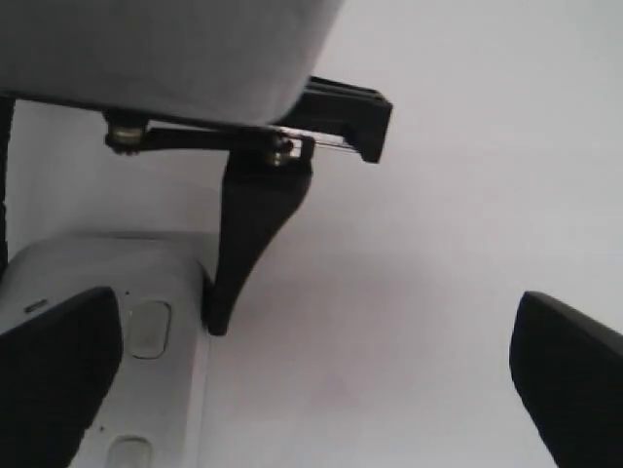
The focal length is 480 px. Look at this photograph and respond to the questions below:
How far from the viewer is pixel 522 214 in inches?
8.26

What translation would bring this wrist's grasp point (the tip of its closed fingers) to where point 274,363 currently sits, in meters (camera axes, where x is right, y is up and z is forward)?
(-0.015, -0.023, 0.062)

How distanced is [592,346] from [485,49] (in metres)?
0.192

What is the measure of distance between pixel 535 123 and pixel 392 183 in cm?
7.7

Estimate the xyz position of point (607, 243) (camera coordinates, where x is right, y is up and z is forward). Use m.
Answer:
(0.126, -0.013, 0.206)

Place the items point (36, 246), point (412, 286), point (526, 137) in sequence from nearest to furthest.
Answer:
point (36, 246)
point (412, 286)
point (526, 137)

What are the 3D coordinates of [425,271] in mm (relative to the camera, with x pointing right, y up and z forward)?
(47, -24, 198)

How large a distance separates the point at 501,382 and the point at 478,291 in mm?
35

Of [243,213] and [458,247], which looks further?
[458,247]

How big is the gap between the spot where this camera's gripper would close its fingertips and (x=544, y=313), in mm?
53

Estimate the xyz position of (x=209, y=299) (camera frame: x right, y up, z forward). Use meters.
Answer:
(-0.036, -0.030, 0.170)

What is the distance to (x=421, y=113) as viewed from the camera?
0.229 m

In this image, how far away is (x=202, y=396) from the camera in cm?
16.7

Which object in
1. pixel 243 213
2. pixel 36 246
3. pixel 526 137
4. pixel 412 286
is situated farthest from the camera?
pixel 526 137

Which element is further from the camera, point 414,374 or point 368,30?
point 368,30

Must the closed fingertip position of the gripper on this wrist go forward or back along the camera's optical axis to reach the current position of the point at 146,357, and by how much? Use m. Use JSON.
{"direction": "forward", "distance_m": 0.037}

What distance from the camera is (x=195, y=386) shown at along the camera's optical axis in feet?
0.522

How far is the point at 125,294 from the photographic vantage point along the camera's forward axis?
0.541 ft

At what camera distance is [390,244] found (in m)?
0.202

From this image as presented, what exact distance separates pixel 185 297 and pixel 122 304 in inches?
0.82

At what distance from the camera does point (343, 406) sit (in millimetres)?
176

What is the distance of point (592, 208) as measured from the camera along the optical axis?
8.34 inches

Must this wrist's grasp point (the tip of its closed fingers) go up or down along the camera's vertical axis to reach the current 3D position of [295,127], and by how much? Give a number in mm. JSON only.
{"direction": "up", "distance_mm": 60}

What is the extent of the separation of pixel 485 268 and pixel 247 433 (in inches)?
4.45

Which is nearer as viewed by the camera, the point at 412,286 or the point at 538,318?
the point at 538,318

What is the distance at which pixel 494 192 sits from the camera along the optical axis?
213 mm
